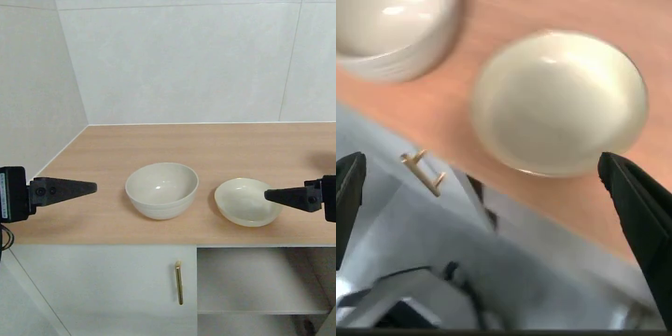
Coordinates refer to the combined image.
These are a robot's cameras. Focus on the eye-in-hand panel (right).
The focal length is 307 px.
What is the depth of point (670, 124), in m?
0.258
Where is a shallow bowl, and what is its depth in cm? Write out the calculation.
Location: (561, 98)
Opposite edges: (474, 89), (645, 119)
Apparent size = √((645 - 474)² + (119 - 89)²) = 174 px
True size ≈ 14.5 cm
Distance from the camera = focal length · true size / apparent size = 307 · 14.5 / 174 = 25.6 cm
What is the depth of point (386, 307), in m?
0.846
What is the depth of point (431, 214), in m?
1.090
